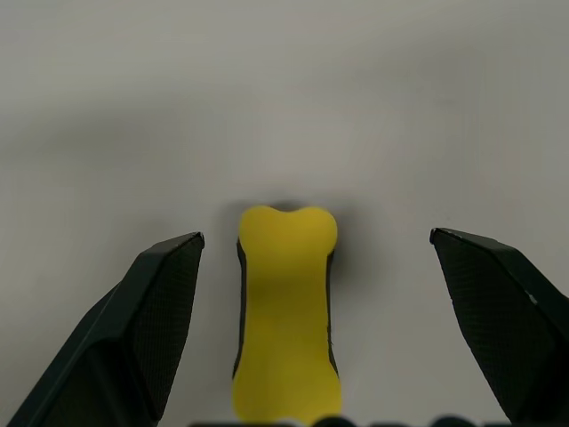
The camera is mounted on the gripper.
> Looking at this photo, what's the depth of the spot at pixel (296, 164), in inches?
5.8 inches
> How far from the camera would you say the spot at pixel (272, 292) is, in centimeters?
11.9 centimeters
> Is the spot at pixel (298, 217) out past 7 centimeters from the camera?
yes
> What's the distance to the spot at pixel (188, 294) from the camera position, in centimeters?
9.0 centimeters
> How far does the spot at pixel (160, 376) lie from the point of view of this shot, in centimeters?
7.0 centimeters
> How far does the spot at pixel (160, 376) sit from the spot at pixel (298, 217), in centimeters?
7.1 centimeters
